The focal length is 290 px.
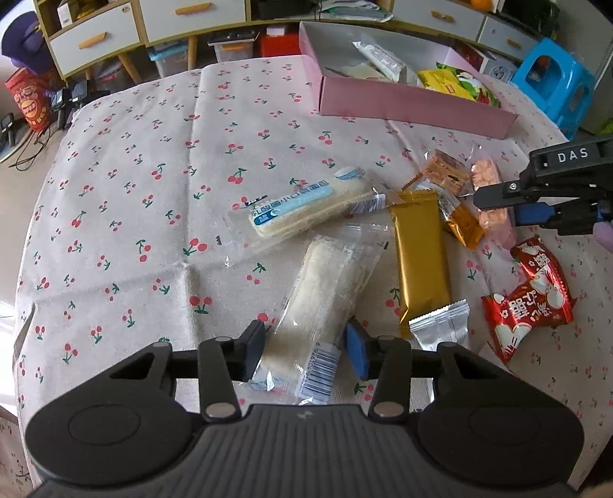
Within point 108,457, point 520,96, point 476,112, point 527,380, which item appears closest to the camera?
point 108,457

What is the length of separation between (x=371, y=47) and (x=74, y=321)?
0.442 meters

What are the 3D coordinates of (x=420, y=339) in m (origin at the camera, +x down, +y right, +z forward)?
(0.047, 0.068, 0.153)

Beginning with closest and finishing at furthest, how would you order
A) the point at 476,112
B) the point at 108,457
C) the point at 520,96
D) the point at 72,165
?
1. the point at 108,457
2. the point at 72,165
3. the point at 476,112
4. the point at 520,96

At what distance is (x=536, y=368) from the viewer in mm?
153

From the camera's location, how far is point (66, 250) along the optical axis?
18.0cm

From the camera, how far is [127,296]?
0.168 meters

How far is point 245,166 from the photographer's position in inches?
8.68

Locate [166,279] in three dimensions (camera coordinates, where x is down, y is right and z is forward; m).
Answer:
(0.013, -0.091, 0.174)

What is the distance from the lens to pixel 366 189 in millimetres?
187

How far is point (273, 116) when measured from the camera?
25.1 cm

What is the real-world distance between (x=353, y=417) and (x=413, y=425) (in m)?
0.014

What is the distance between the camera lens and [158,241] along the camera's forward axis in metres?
0.187

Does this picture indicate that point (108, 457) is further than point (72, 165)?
No

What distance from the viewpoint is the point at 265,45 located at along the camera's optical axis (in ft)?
2.737

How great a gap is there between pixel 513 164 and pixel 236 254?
0.322m

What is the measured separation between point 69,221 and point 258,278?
0.190 meters

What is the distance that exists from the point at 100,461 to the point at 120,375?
0.127 ft

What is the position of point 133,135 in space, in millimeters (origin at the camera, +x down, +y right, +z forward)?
(-132, -180, 241)

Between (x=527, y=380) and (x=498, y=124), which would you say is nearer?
(x=527, y=380)

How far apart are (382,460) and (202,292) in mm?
152

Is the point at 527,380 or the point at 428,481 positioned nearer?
the point at 428,481

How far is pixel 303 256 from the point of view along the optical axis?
186 millimetres
